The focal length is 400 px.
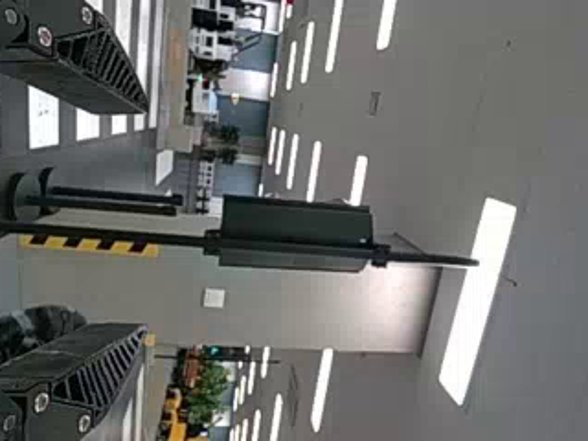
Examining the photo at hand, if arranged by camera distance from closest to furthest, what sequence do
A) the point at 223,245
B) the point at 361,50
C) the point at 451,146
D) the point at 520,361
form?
the point at 223,245, the point at 520,361, the point at 451,146, the point at 361,50

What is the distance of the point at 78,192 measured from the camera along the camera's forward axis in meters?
2.440

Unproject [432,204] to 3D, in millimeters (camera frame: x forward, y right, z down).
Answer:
(2850, 991, -112)

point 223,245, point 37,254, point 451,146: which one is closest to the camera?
point 223,245

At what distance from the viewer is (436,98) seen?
2920mm

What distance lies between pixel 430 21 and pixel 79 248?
3.002m

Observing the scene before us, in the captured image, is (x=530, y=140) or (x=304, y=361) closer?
(x=530, y=140)

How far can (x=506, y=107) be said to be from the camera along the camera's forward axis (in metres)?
2.192

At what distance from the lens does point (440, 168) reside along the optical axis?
280.1cm

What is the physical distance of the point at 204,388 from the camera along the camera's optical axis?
363.24 inches

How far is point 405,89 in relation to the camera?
3.456 metres

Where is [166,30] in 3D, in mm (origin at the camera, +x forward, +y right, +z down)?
(5878, -1908, -2848)

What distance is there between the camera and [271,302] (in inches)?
99.69

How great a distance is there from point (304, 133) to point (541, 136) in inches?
229.24

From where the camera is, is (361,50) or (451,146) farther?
(361,50)

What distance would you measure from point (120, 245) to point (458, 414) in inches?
87.57

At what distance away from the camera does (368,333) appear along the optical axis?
2694mm

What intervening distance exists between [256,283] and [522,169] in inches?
63.59

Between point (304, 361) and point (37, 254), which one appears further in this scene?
point (304, 361)

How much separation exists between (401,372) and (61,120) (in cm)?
303.8

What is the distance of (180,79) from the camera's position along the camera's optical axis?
6.184m

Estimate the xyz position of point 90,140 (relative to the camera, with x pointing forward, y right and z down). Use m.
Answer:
(3.181, -1.642, -0.648)

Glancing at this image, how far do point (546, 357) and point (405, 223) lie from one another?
159.4 centimetres
